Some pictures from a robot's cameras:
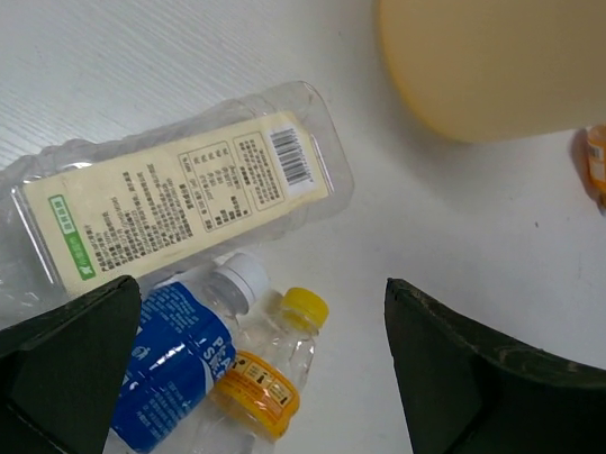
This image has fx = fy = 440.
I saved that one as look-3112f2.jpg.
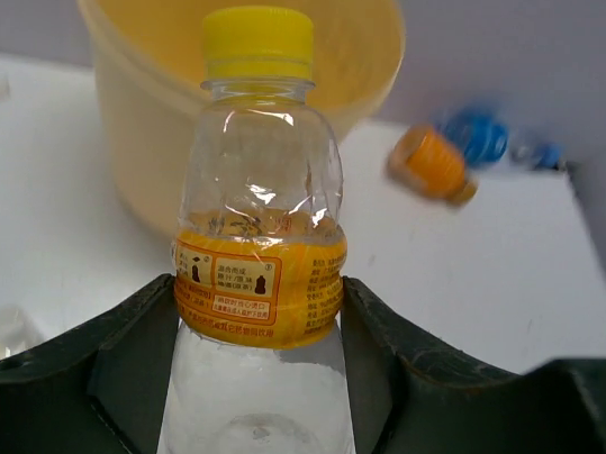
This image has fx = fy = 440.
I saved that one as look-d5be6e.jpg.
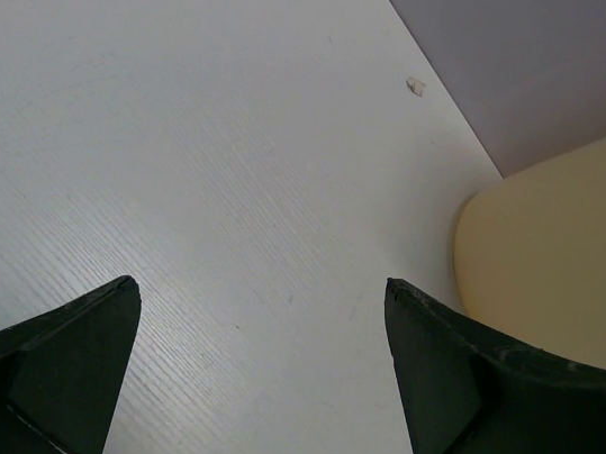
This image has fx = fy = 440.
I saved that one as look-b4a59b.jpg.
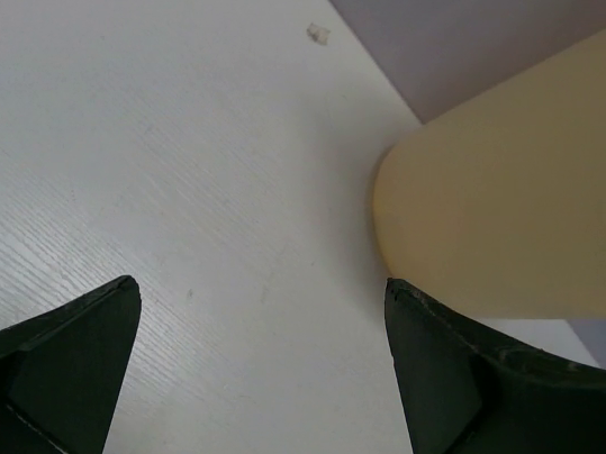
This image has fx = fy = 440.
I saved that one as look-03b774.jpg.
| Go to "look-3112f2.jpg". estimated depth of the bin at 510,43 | 31.0 centimetres |
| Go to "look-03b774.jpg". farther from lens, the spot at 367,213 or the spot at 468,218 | The spot at 367,213 |
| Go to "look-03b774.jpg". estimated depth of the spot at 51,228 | 26.6 centimetres |
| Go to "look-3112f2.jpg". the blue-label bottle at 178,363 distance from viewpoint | 20.7 centimetres |
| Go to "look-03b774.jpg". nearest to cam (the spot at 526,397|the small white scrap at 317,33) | The spot at 526,397 |
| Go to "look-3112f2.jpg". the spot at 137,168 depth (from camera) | 18.6 centimetres |
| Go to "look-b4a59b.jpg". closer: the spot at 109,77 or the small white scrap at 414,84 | The spot at 109,77 |
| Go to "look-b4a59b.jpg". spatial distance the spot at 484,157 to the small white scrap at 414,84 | 13.5 centimetres |
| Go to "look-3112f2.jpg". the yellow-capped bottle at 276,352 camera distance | 30.9 centimetres |
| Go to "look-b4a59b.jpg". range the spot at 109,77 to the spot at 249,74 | 11.9 centimetres |
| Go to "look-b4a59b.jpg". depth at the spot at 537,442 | 6.4 centimetres |
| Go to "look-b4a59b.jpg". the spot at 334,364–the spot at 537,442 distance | 30.9 centimetres |
